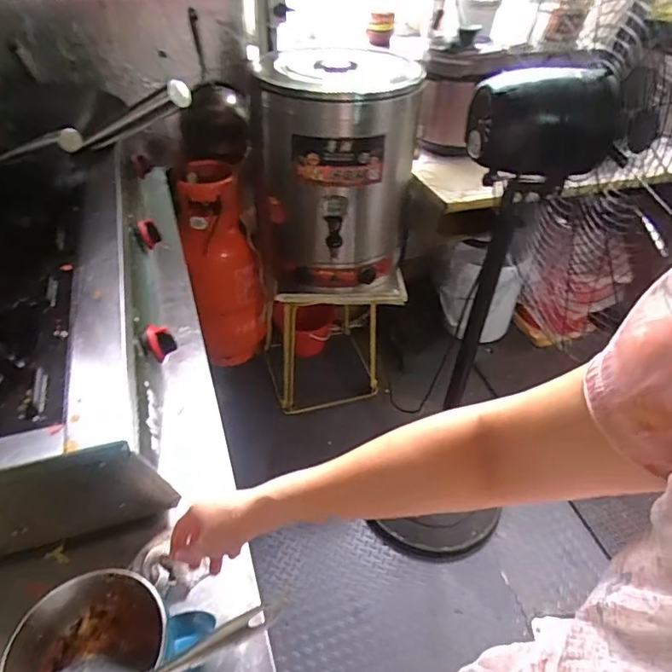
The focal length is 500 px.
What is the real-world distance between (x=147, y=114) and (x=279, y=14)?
2.541ft

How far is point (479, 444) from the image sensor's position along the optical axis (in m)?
0.363

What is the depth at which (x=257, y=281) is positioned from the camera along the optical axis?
149.2 centimetres

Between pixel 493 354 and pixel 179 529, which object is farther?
pixel 493 354

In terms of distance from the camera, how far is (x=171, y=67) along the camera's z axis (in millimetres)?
1349

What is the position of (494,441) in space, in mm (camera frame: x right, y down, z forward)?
(112, 75, 354)

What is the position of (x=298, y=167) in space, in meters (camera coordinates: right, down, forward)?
(-0.085, -0.378, 1.123)

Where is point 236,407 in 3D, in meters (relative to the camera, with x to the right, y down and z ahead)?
(-0.322, 0.231, 1.621)

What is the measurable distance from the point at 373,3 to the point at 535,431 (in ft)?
4.926

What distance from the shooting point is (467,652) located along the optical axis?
1.144 m

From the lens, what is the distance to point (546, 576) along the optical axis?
1242mm

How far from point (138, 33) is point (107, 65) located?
119mm

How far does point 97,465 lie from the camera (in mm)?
520

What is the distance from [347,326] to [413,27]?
998 mm

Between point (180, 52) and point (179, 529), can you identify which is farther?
point (180, 52)

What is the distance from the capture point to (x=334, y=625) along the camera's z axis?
118.1 centimetres

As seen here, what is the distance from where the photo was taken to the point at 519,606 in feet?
3.965

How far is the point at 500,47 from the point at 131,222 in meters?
1.200

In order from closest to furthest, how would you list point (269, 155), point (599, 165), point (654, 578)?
point (654, 578)
point (599, 165)
point (269, 155)

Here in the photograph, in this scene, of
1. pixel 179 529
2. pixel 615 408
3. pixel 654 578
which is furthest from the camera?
pixel 179 529

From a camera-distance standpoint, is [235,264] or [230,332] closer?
[235,264]

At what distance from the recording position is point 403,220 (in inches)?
57.74

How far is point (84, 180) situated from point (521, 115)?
0.720m
